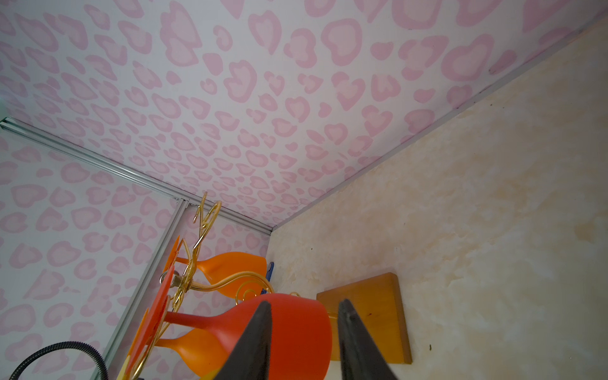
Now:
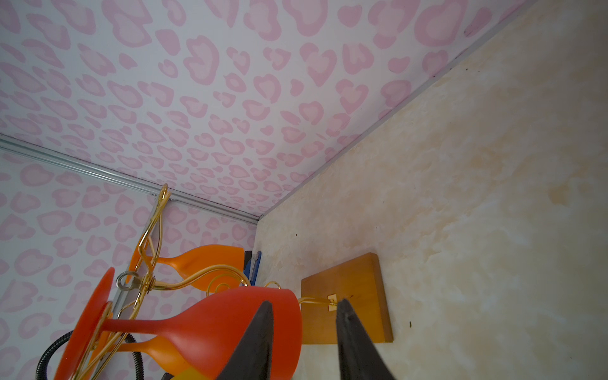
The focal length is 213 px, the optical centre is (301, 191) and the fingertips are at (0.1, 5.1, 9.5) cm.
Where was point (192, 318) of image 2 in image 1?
[233, 318]
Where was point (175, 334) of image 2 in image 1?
[221, 331]
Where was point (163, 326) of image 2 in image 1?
[211, 323]
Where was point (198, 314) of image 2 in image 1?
[238, 315]
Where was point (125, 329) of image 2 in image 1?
[182, 322]
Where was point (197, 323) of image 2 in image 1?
[238, 323]
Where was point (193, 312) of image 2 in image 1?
[234, 312]
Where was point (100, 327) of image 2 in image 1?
[164, 318]
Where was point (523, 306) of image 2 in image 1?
[548, 338]
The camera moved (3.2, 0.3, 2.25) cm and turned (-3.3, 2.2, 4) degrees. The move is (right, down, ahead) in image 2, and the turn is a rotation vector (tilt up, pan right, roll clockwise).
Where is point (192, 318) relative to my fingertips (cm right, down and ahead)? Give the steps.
Same point in image 1: (233, 318)
Lens distortion: small
With the camera's turn undone = (233, 318) rotated by (3.3, -2.2, -4) degrees = (235, 308)
Disparity in x = 235 - 192 = 43 px
Pixels from centre = 235 - 301 = -66 px
Depth = (focal length * move right - pixels from centre * move ahead) / disparity = (213 * 3.2 - (-66) * 2.25) / 43 = (681.6 - (-148.5)) / 43 = 830.1 / 43 = 19.3 cm
Right of the camera: about -10.0 cm
Down from the camera: about 10.8 cm
Offset = (right, down, depth) - fingertips = (-10.0, 10.8, 19.3) - (0.1, 5.1, 9.5) = (-10.1, 5.7, 9.8) cm
Would the fingertips close on that exact spot? no
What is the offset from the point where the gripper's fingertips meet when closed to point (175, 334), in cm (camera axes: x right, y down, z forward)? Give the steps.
Same point in image 1: (221, 331)
Lens distortion: small
With the camera's turn undone = (221, 331) rotated by (3.3, -2.2, -4) degrees = (224, 321)
Disparity in x = 224 - 175 = 49 px
Pixels from centre = 224 - 301 = -77 px
Depth = (focal length * move right - pixels from centre * move ahead) / disparity = (213 * 3.2 - (-77) * 2.25) / 49 = (681.6 - (-173.25)) / 49 = 854.85 / 49 = 17.4 cm
Right of the camera: about -10.3 cm
Down from the camera: about 11.0 cm
Offset = (right, down, depth) - fingertips = (-10.3, 11.0, 17.4) - (0.1, 5.1, 9.5) = (-10.4, 5.9, 7.9) cm
Would the fingertips close on that exact spot? no
